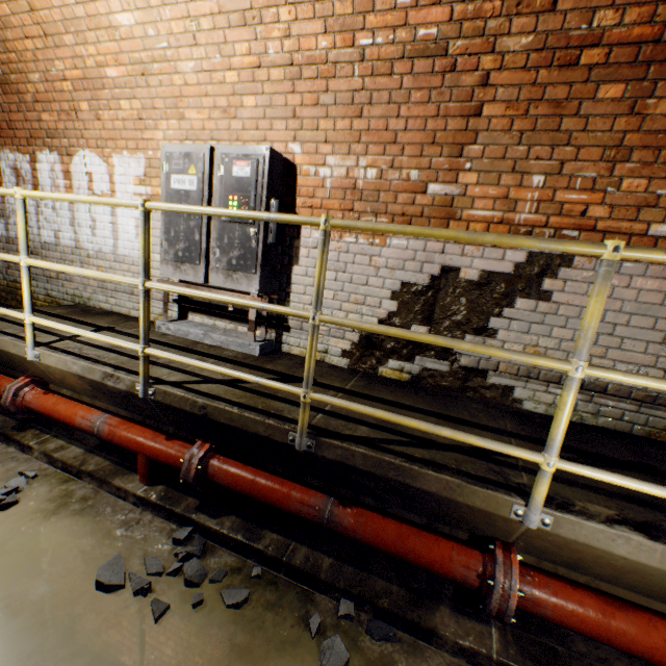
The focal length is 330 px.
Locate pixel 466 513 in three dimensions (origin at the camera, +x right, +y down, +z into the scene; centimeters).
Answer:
(73, 99, 182)

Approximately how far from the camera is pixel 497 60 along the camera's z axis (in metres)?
2.34

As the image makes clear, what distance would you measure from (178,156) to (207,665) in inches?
151

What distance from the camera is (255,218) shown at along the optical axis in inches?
73.1

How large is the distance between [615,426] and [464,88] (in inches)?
113

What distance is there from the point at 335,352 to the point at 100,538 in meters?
2.28

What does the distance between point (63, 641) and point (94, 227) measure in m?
4.19

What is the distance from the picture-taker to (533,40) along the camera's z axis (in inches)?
87.4

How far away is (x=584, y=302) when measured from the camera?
2.57 meters

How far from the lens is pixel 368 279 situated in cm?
312

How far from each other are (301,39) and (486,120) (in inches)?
63.6

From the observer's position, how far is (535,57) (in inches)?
89.0

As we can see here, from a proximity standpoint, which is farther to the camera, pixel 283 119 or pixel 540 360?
pixel 283 119

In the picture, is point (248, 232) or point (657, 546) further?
point (248, 232)

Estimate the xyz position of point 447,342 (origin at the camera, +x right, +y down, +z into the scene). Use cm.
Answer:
(56, 5, 161)

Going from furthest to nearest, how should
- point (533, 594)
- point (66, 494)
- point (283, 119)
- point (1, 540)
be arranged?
point (283, 119)
point (66, 494)
point (1, 540)
point (533, 594)

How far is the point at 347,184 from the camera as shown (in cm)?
301

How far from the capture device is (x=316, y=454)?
2.01 m

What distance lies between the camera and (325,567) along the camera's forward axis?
2.11 metres

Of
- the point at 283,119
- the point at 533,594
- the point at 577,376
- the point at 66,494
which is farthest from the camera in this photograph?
the point at 283,119

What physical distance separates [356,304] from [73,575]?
9.06 ft

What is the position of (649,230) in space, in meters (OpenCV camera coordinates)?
(2.24, -0.72, 2.35)

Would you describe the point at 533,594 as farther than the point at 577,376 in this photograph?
Yes
